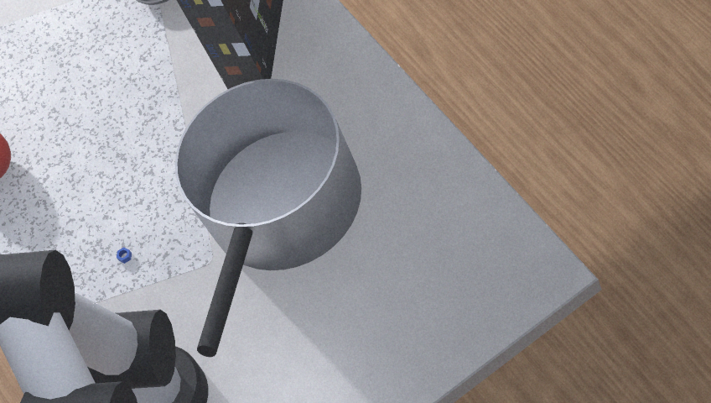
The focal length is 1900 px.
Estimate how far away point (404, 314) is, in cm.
218.9
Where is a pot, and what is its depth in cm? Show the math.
Pixel: (264, 179)
Endpoints: (202, 222), (358, 202)
Apparent span = √((358 - 202)² + (222 - 202)²) = 157 px
True span ≈ 19.3 cm
Depth = focal length · true span / apparent span = 1900 · 19.3 / 157 = 233.6 cm
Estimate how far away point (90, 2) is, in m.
2.544
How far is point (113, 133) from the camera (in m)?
2.425
